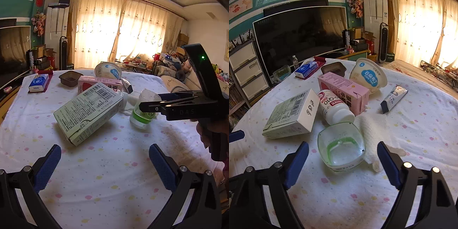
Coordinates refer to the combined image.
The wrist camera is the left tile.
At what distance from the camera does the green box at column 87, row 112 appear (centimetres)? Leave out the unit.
17.6
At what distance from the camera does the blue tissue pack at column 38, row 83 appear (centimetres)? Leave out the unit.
26.8
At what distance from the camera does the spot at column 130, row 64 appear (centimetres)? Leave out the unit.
244.0
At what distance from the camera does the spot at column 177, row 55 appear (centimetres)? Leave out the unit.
215.3
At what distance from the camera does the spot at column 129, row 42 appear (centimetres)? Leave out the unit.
228.9
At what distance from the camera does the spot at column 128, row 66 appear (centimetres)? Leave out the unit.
243.6
